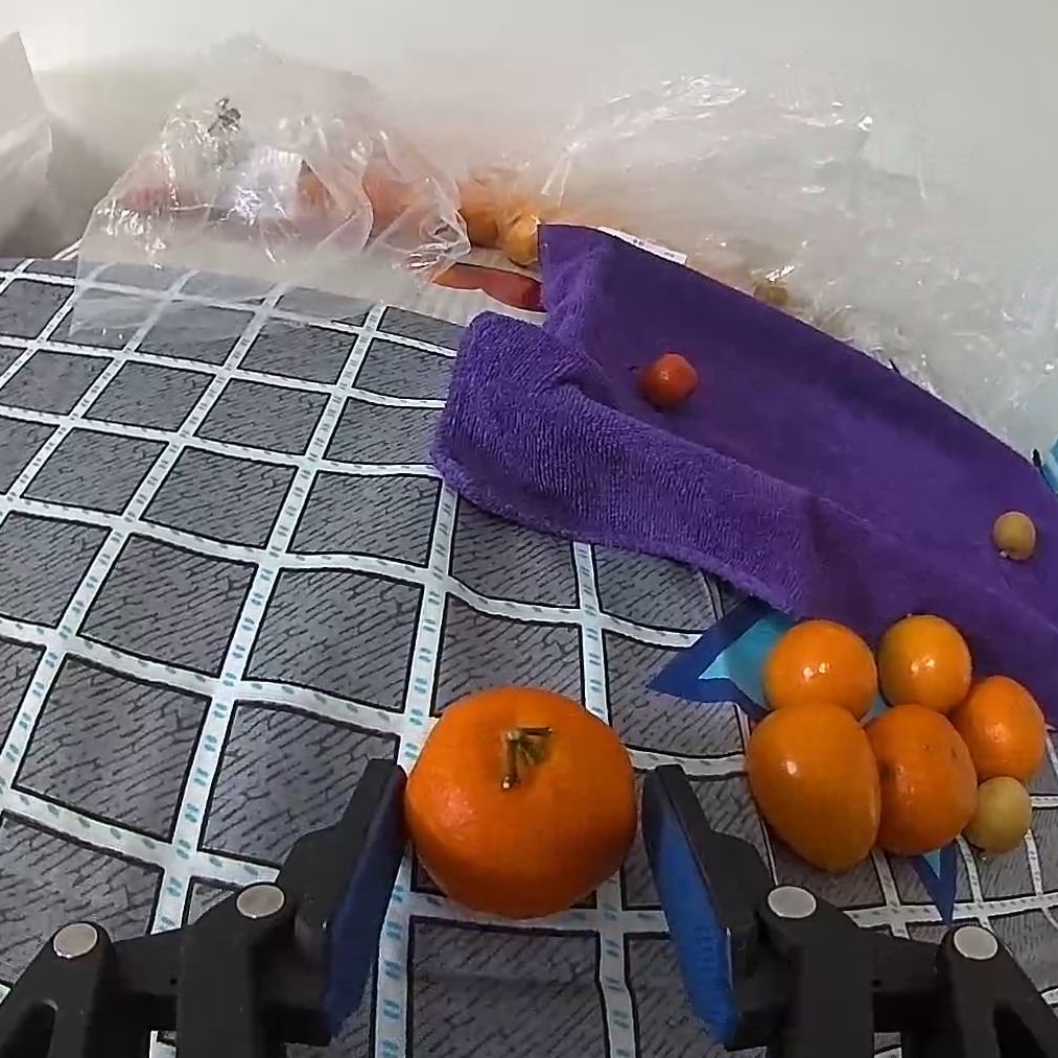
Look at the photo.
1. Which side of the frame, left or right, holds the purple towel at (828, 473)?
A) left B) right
B
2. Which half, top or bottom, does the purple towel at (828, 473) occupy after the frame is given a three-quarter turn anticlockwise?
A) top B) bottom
B
